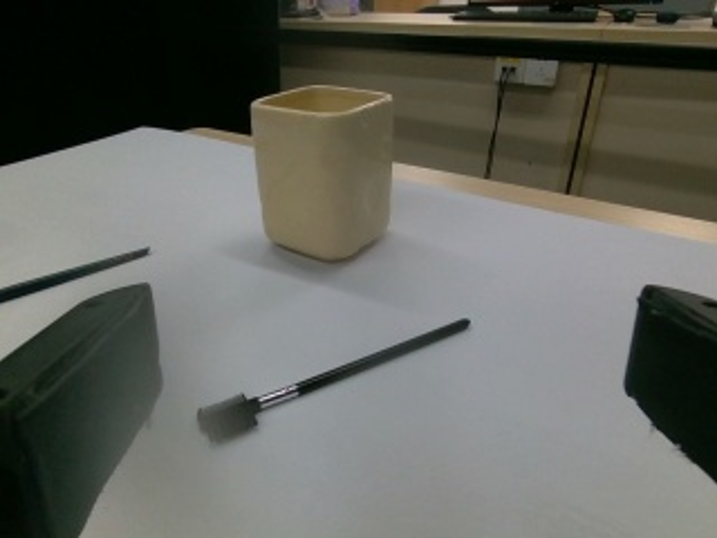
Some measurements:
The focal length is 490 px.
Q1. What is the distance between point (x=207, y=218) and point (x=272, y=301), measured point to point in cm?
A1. 15.3 centimeters

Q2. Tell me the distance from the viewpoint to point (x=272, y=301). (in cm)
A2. 31.9 centimeters

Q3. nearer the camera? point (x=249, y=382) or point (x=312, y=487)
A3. Point (x=312, y=487)

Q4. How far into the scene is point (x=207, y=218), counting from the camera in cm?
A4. 43.2 centimeters

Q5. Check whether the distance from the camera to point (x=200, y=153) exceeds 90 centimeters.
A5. No

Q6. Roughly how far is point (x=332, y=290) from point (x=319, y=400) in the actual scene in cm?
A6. 10.1 centimeters

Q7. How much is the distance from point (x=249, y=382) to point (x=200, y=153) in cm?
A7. 41.8 centimeters

